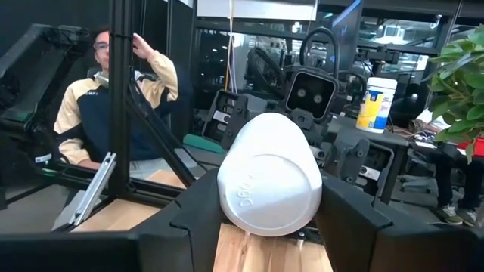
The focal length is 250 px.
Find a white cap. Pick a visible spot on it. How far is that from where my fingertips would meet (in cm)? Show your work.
Where the fingertips would meet: at (270, 178), depth ~ 10.9 cm
White cap: at (269, 180), depth ~ 8.4 cm
Forward = object depth - fingertip depth = 8.4 - 10.9 = -2.5 cm
Right of the fingertips ~ -0.3 cm
Down from the fingertips ~ -0.4 cm
Total distance = sqrt(forward**2 + right**2 + down**2) = sqrt((-2.5)**2 + (-0.3)**2 + (-0.4)**2) = 2.5 cm
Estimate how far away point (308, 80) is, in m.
0.26
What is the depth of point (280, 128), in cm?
10.2
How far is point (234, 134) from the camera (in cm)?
24.1
